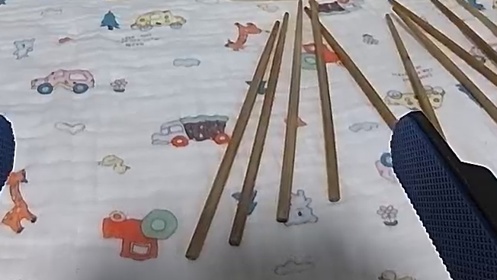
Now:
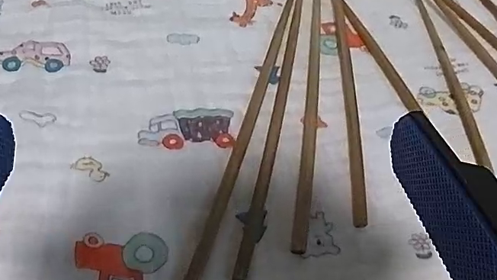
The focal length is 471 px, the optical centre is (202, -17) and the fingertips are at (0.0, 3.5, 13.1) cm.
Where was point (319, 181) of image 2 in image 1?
[299, 166]
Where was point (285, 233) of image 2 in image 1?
[272, 206]
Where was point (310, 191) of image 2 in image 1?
[292, 174]
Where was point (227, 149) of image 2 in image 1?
[223, 145]
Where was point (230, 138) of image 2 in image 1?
[226, 136]
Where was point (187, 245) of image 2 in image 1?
[192, 217]
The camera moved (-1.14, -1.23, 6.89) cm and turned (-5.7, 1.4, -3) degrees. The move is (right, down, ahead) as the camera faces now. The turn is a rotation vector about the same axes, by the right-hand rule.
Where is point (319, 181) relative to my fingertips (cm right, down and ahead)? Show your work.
In image 1: (299, 166)
Lens distortion: large, but it mostly cancels out here
Corrected for the turn = (299, 166) rotated by (5.7, -1.4, 3) degrees = (276, 118)
Parallax in y = 118 - 181 = -63 px
Pixels from centre = 118 - (-17) = 135 px
Depth = (focal length * move down - pixels from centre * move ahead) / parallax = (471 * (-1.23) - 135 * 6.89) / (-63) = (-579.33 - 930.15) / (-63) = -1509.48 / (-63) = 24.0 cm
Right of the camera: about 6.5 cm
Down from the camera: about 11.0 cm
Offset = (right, down, depth) - fingertips = (6.5, 11.0, 24.0) - (0.0, 3.5, 13.1) = (6.5, 7.5, 10.9) cm
Is that point where the fingertips would close? no
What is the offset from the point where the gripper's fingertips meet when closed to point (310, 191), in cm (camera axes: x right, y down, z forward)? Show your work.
In image 1: (292, 174)
Lens distortion: large, but it mostly cancels out here
Corrected for the turn = (292, 174) rotated by (5.7, -1.4, 3) degrees = (269, 125)
Parallax in y = 125 - 191 = -66 px
Pixels from centre = 125 - (-17) = 142 px
Depth = (focal length * move down - pixels from centre * move ahead) / parallax = (471 * (-1.23) - 142 * 6.89) / (-66) = (-579.33 - 978.38) / (-66) = -1557.71 / (-66) = 23.6 cm
Right of the camera: about 5.9 cm
Down from the camera: about 11.4 cm
Offset = (right, down, depth) - fingertips = (5.9, 11.4, 23.6) - (0.0, 3.5, 13.1) = (5.9, 7.9, 10.5) cm
Is that point where the fingertips would close? no
